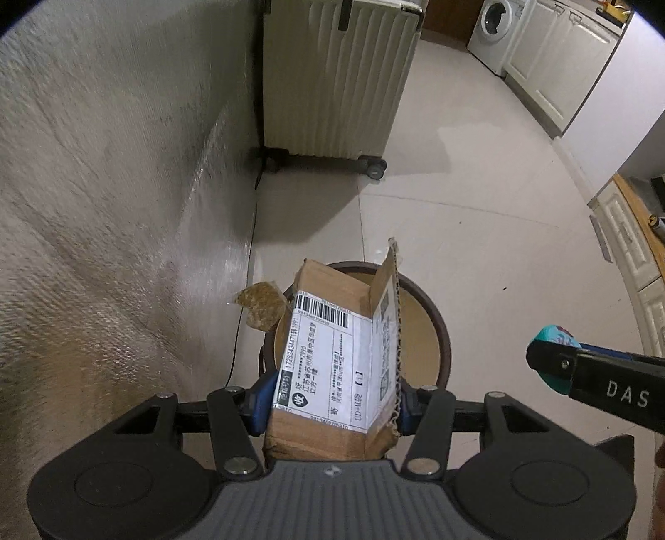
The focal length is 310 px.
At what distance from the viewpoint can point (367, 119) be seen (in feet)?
2.288

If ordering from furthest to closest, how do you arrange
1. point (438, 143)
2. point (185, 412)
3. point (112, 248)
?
point (438, 143) > point (112, 248) > point (185, 412)

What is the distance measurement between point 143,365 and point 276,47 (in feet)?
2.217

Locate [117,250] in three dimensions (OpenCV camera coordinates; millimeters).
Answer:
(-147, -37, 173)

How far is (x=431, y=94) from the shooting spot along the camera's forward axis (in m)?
1.237

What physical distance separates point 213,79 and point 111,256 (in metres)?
0.297

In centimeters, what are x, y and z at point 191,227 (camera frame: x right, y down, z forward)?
(-16.4, -9.0, 33.0)

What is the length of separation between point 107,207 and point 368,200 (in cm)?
77.2

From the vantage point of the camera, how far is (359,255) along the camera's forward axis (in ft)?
2.503

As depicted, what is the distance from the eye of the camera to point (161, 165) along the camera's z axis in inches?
8.79

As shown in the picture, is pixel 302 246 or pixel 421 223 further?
pixel 421 223

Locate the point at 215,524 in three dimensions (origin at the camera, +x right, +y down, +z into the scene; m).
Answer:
(-0.020, 0.039, 0.042)

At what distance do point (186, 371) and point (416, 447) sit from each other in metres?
0.330

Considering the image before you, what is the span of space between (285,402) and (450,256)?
78.4cm

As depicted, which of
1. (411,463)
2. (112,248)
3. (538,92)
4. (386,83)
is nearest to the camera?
(411,463)

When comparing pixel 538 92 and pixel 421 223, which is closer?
pixel 421 223

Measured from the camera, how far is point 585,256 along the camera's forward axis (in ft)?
2.980

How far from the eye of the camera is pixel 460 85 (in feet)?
4.534

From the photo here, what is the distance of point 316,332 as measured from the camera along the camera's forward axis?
14.6cm

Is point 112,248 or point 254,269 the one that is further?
point 254,269

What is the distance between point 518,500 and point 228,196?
21.68 inches

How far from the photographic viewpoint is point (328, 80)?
1.932ft

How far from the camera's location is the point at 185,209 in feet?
0.982
